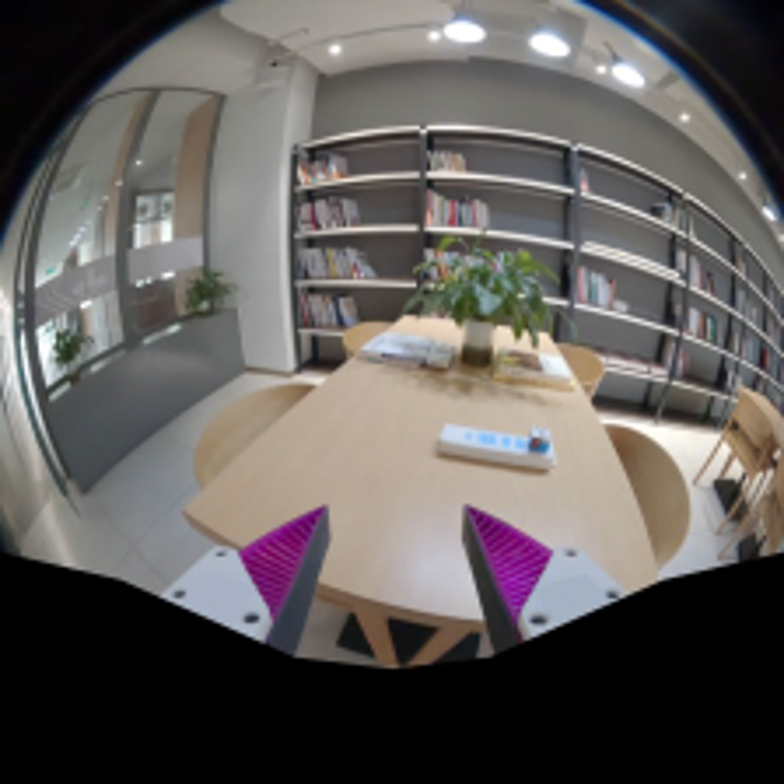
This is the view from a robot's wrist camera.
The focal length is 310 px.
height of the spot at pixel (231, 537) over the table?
0 cm.
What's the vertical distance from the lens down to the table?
31 cm.
